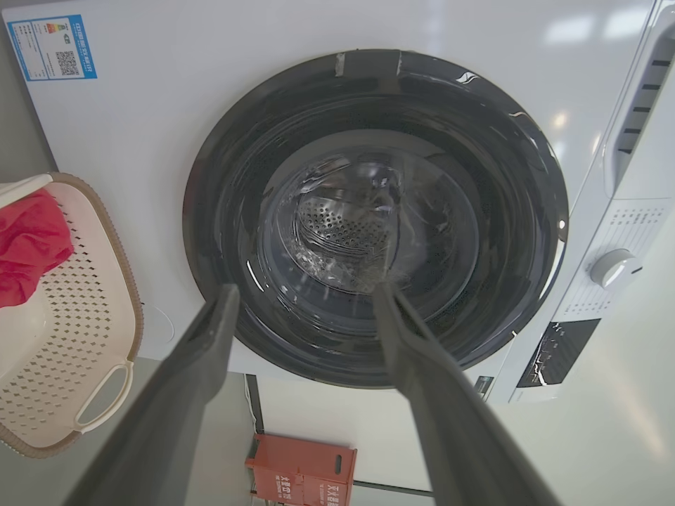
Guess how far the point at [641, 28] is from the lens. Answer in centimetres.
It's roughly 32.3 centimetres from the lens.
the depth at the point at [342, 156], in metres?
The depth is 0.437 metres.
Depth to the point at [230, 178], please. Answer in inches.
The point at [230, 178] sits about 16.8 inches away.
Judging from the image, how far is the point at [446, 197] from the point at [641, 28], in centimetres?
roughly 24.2 centimetres
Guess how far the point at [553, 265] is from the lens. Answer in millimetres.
About 447 millimetres from the camera.
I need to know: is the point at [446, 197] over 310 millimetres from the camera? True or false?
True.
